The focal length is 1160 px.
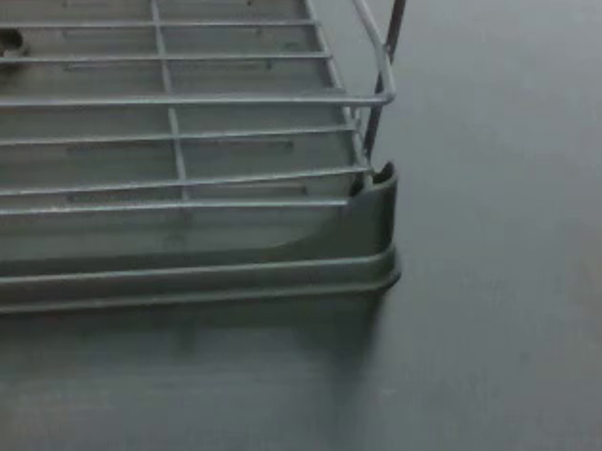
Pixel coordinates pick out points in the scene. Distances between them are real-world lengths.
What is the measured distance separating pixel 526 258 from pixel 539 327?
4.1cm

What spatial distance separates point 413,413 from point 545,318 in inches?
2.98

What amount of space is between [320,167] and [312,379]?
11.3 cm

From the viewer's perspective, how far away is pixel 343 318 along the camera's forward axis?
418mm

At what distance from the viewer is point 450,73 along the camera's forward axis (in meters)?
0.57

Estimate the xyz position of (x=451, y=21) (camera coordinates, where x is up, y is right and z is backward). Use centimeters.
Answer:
(10.6, 7.8, -61.3)

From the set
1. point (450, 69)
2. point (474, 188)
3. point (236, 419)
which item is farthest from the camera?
point (450, 69)

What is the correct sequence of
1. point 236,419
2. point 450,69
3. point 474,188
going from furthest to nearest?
point 450,69
point 474,188
point 236,419

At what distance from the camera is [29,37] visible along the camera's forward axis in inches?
21.00

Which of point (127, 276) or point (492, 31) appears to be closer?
point (127, 276)

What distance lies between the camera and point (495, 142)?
1.718ft

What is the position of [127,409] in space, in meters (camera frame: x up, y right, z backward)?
(-0.060, -0.056, -0.372)

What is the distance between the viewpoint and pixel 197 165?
466 millimetres

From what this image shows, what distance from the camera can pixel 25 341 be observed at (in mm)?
392

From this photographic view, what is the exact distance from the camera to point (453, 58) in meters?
0.58

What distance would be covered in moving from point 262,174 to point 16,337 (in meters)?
0.12

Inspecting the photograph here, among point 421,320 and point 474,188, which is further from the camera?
point 474,188

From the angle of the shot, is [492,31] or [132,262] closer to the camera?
[132,262]

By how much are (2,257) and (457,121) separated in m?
0.23

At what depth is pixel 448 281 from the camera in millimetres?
441

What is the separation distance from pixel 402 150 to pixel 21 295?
186 millimetres

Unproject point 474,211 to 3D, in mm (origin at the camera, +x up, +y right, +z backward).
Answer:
(6, 72, -479)

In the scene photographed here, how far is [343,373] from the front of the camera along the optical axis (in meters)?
0.39
